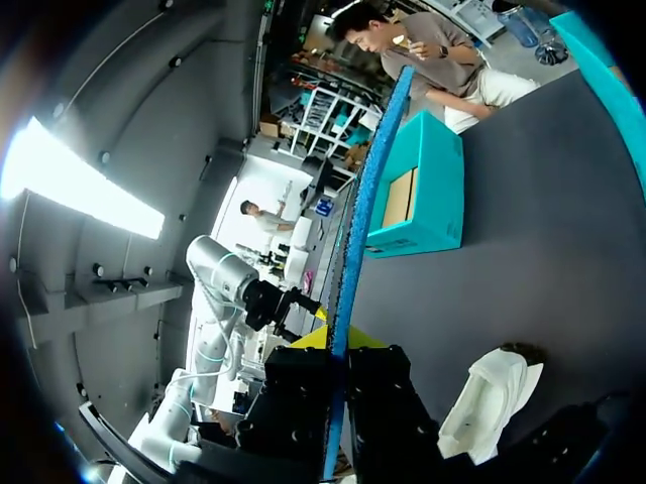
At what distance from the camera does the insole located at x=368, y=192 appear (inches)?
3.1 inches
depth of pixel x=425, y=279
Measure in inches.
18.0 inches
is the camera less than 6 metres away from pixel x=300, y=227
yes
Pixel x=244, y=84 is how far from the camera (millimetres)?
2718 millimetres
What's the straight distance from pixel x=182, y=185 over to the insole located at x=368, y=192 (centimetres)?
469.8 centimetres
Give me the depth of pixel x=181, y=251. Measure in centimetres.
386.3 centimetres
